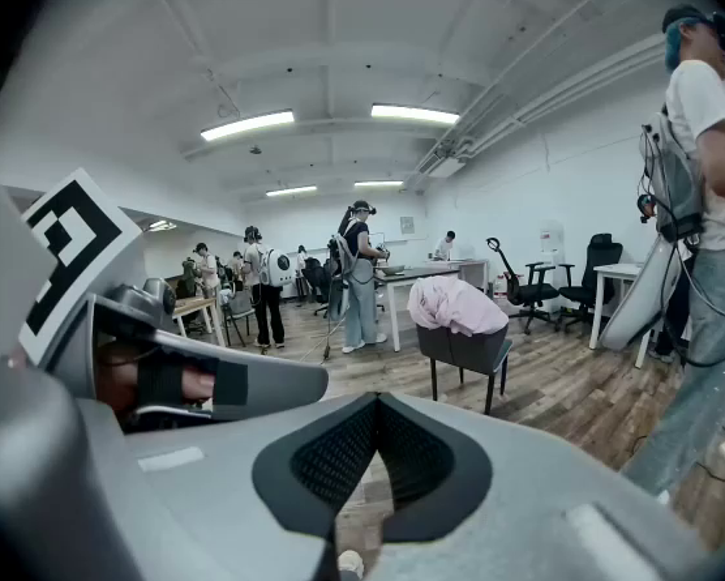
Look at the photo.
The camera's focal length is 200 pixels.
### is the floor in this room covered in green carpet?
no, the floor has a wood-plank look.

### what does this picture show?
a wide-angle view from a grey gripper of a white-walled workspace where people wearing backpacks and headgear stand near tables and chairs.

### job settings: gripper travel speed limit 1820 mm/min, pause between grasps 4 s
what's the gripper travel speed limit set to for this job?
the gripper travel speed limit is 1820 mm/min.

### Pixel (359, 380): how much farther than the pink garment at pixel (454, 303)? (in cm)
roughly 91 centimetres

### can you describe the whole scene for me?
it's a bright room with white walls, ceiling lights and a wood-look floor, seen past a grey gripper with dark textured jaws. several people are standing around tables, some with headgear and backpacks. there are a few chairs about, and one in the middle has a pale pink garment draped over it.

